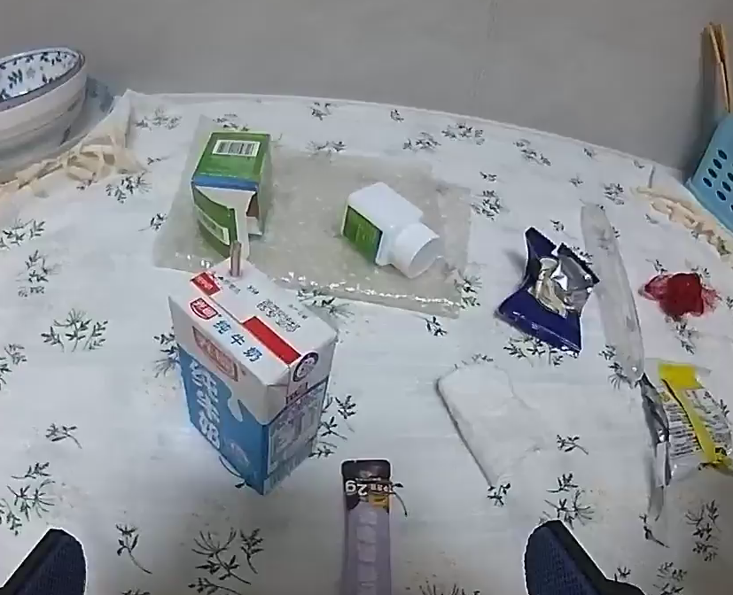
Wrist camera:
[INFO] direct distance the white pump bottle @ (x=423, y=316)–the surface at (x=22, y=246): Not visible.
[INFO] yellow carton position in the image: Not in frame.
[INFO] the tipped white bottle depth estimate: 14.9 inches.
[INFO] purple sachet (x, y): (x=368, y=556)
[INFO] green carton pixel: (x=231, y=186)
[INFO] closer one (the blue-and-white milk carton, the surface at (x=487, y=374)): The blue-and-white milk carton.
